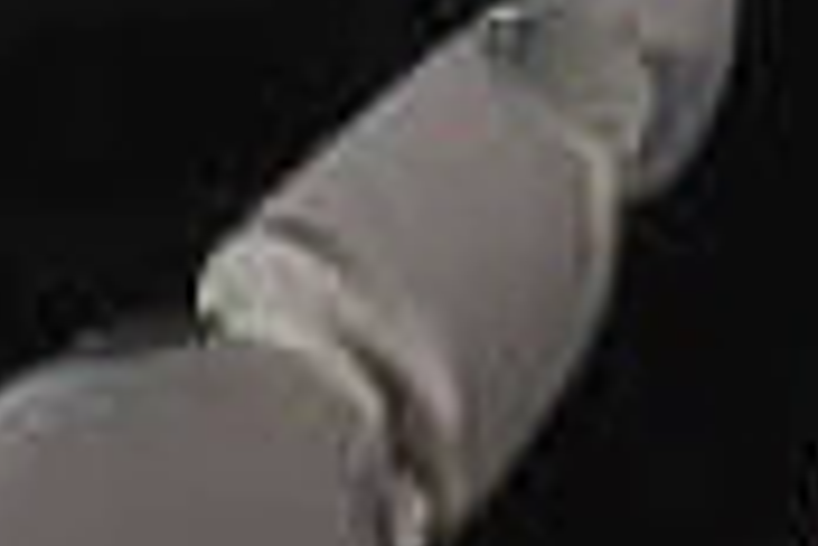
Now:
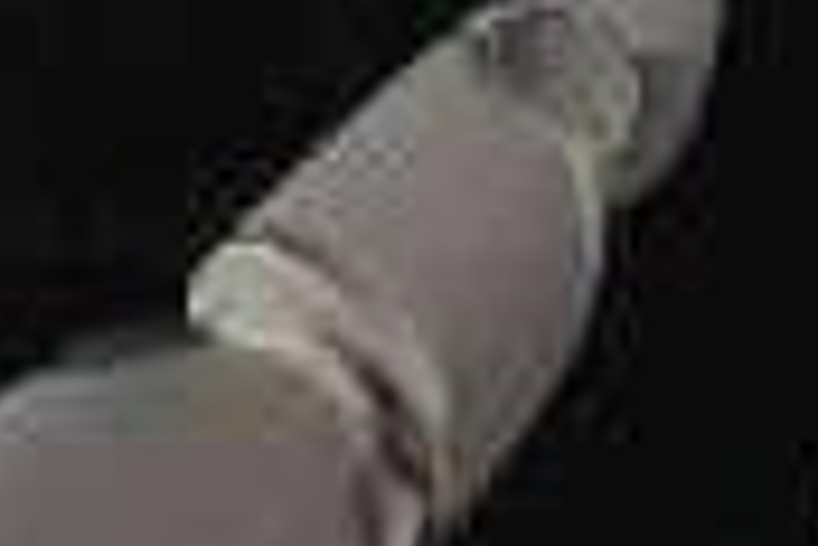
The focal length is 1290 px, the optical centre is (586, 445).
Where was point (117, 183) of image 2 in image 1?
[138, 183]
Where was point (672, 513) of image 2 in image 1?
[702, 523]
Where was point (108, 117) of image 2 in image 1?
[139, 125]
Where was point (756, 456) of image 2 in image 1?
[787, 467]
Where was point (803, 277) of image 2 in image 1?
out of view
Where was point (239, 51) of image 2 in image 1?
[270, 60]
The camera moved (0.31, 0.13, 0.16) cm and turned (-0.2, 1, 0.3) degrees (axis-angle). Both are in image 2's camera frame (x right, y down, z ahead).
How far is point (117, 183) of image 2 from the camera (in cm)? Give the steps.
Match in image 1: (138, 183)
Lens distortion: too large to triangulate
Estimated depth ≈ 65.3 cm
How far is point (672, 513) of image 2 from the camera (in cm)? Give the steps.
Match in image 1: (702, 523)
Lens distortion: too large to triangulate
Estimated depth ≈ 54.4 cm
